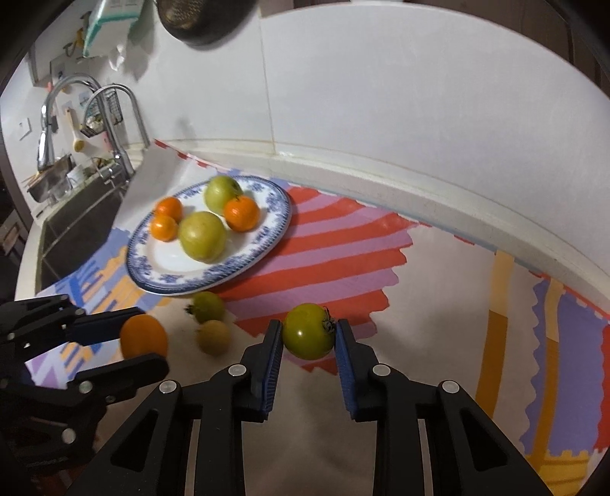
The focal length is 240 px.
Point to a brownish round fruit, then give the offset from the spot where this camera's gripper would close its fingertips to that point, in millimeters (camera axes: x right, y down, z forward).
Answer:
(214, 337), offset (-68, 16, 22)

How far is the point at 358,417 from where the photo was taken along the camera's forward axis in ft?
0.214

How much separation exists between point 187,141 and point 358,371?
0.509m

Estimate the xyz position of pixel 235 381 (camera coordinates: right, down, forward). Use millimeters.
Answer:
(-25, 41, 71)

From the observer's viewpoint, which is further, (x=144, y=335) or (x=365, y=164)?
(x=365, y=164)

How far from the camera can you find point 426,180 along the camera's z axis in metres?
0.219

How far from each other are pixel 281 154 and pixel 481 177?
0.254m

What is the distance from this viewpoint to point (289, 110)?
9.78 inches

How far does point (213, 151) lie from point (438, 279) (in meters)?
0.392

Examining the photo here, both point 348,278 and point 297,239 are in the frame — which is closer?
point 348,278

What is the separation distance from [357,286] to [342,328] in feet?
0.322

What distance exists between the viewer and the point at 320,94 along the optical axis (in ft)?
0.702

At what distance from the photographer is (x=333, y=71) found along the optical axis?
18.6 cm

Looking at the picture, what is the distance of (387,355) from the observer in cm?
15.7

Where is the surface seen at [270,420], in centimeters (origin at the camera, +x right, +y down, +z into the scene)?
(-2.5, 10.5, 12.9)

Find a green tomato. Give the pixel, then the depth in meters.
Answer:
(308, 330), 0.108 meters

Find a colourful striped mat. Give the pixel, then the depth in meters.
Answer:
(343,244), 0.236 meters

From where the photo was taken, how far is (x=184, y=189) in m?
0.324

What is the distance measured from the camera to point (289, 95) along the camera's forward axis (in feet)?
0.761

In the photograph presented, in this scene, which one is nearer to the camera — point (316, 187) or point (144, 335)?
point (144, 335)

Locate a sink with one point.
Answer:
[72,228]
